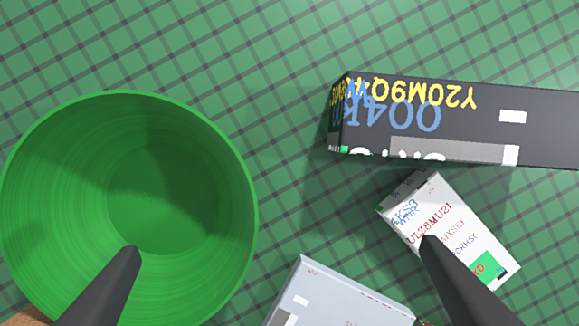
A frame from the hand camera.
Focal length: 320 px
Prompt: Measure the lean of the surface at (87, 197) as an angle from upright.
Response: ~38°

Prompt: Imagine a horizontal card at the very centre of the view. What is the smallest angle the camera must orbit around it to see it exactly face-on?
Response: ~5°

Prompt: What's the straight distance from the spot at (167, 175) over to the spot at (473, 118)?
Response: ~13.8 centimeters

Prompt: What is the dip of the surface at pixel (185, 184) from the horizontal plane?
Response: ~0°

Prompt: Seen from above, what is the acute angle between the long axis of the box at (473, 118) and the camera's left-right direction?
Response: ~5°

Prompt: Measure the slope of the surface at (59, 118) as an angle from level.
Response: ~77°

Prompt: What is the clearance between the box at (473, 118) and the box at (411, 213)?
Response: ~0.5 centimeters

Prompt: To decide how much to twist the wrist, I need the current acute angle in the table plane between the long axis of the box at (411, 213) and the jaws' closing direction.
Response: ~49°

